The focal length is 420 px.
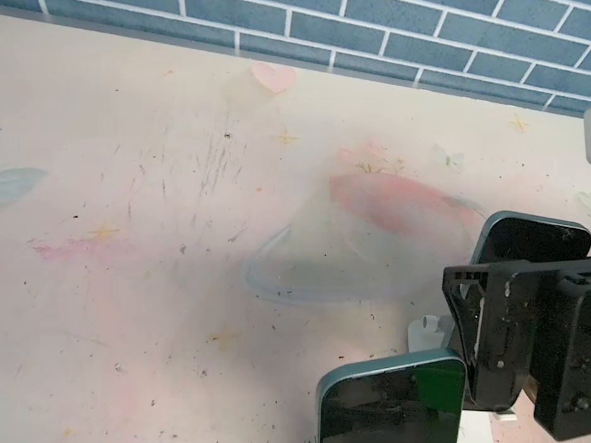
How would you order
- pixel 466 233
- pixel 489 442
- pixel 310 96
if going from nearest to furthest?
1. pixel 489 442
2. pixel 466 233
3. pixel 310 96

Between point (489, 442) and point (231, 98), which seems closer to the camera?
point (489, 442)

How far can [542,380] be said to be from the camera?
15.3 centimetres

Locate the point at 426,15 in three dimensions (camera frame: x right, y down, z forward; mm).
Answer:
(162, -236, 497)

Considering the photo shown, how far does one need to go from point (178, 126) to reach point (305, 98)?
142 millimetres

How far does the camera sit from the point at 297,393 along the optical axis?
331 mm

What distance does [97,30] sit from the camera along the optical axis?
54.3 cm

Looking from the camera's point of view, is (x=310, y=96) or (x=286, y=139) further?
(x=310, y=96)

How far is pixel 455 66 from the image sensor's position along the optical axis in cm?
54.9

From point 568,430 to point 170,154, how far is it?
15.34 inches

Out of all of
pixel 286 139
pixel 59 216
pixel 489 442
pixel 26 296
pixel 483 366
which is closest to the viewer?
pixel 483 366

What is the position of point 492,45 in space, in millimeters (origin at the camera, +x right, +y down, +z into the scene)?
(258, -216, 516)

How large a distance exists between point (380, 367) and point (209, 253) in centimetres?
23.9

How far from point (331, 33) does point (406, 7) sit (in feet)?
0.317

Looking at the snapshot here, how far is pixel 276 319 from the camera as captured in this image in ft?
1.180

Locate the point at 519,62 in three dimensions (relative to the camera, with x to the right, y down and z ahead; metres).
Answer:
(0.306, -0.203, 0.531)

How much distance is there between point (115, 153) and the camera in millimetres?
432

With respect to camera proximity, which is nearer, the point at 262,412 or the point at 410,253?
the point at 262,412

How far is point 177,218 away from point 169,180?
41 millimetres

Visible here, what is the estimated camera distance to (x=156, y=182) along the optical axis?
41.8cm

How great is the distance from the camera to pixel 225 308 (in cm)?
36.1

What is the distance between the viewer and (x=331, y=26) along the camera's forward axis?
1.722 feet

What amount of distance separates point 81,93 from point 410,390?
1.406ft
